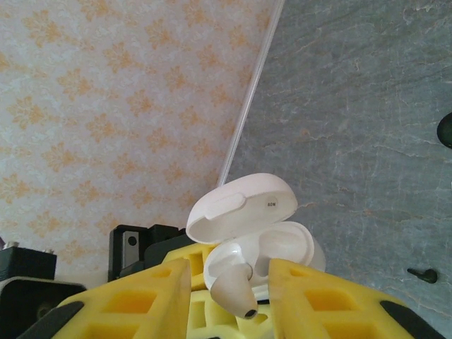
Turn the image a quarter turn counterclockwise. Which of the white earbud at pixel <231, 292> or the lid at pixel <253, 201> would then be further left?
the lid
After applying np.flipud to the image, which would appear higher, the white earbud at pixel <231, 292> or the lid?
the white earbud
